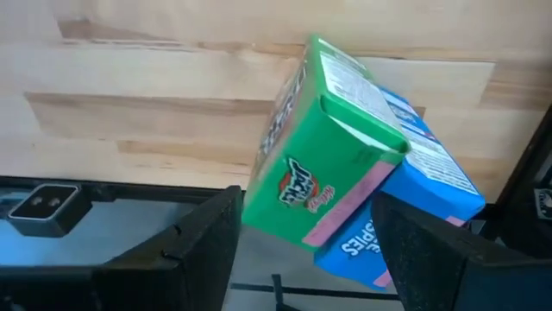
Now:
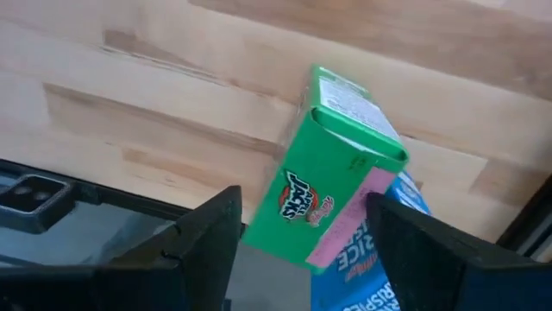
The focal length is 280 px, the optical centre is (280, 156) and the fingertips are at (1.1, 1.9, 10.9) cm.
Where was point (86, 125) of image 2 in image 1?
[76, 126]
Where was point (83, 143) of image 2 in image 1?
[78, 145]
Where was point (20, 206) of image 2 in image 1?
[37, 214]
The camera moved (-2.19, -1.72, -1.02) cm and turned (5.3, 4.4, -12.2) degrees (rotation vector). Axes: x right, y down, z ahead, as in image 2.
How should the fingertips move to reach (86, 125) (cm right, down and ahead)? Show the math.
In image 1: (76, 126)
Lens distortion: small
Corrected for the turn = (76, 126) rotated by (-5.3, -4.4, 12.2) degrees = (53, 104)
Shift in x = 53 - 86 = -33 px
Pixels from centre = 53 - 280 = -227 px
Depth = (focal length * move right - pixels from centre * move ahead) / shift = (280 * (-2.19) - (-227) * (-1.02)) / (-33) = (-613.2 - 231.54) / (-33) = -844.74 / (-33) = 25.6 cm
Right of the camera: about -17.9 cm
Down from the camera: about -2.8 cm
Offset = (right, down, depth) - fingertips = (-17.9, -2.8, 25.6) - (1.1, 1.9, 10.9) = (-19.0, -4.7, 14.7) cm
Is that point where the fingertips would close? no
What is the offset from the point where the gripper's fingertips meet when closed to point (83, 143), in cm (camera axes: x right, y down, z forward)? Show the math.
In image 1: (78, 145)
Lens distortion: small
Corrected for the turn = (78, 145) rotated by (-5.3, -4.4, 12.2) degrees = (50, 124)
Shift in x = 50 - 83 = -33 px
Pixels from centre = 50 - 280 = -230 px
Depth = (focal length * move right - pixels from centre * move ahead) / shift = (280 * (-2.19) - (-230) * (-1.02)) / (-33) = (-613.2 - 234.6) / (-33) = -847.8 / (-33) = 25.7 cm
Right of the camera: about -18.3 cm
Down from the camera: about -1.1 cm
Offset = (right, down, depth) - fingertips = (-18.3, -1.1, 25.7) - (1.1, 1.9, 10.9) = (-19.4, -3.0, 14.8) cm
Is that point where the fingertips would close? no
